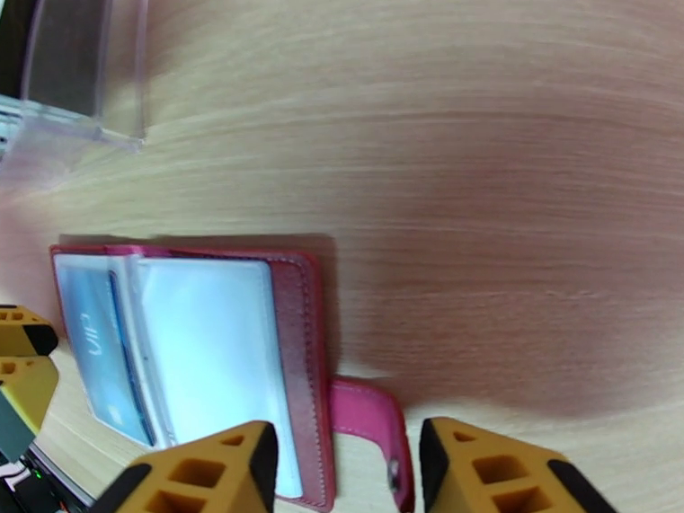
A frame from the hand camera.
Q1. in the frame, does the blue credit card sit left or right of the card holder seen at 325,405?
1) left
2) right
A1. 1) left

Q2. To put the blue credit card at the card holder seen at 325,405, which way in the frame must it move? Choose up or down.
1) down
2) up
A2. 1) down

